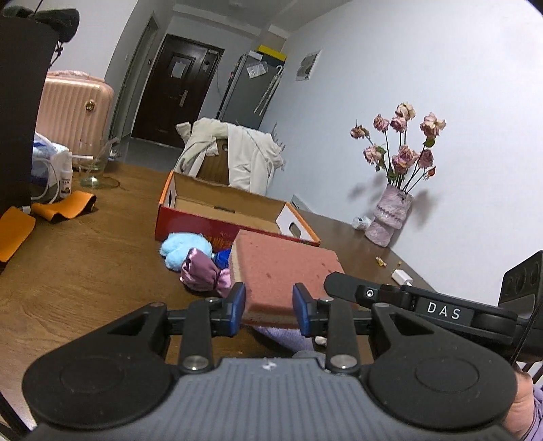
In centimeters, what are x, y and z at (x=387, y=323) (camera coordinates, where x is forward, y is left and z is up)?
(7.9, -4.1, -3.5)

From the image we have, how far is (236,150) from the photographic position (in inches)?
50.99

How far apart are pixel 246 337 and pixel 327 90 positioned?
192.3 centimetres

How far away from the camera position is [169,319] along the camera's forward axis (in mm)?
91

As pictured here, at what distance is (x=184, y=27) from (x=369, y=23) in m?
3.728

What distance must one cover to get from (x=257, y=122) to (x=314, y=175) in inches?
69.93

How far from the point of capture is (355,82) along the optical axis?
4.670 feet

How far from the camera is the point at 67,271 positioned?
0.262m

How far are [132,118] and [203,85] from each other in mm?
1442

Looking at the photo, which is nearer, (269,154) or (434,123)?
(434,123)

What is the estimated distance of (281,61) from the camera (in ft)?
9.138

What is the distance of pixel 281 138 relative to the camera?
2387 mm

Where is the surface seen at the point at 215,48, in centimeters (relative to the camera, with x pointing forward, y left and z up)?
(374.8, 101.9, 327.6)

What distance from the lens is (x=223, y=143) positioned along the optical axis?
128.9 centimetres

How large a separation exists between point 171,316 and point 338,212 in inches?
53.43

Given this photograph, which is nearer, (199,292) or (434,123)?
(199,292)

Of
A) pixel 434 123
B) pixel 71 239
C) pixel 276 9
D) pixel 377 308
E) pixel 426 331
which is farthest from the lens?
pixel 276 9

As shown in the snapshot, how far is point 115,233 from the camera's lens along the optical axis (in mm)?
389

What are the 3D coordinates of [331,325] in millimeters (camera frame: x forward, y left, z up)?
(83, -21, -35)

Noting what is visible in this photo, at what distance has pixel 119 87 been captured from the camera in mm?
2517

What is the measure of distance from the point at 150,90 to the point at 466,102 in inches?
186.14

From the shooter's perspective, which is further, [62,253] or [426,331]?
[62,253]

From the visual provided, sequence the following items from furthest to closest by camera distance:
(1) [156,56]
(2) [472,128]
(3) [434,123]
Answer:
1. (1) [156,56]
2. (2) [472,128]
3. (3) [434,123]
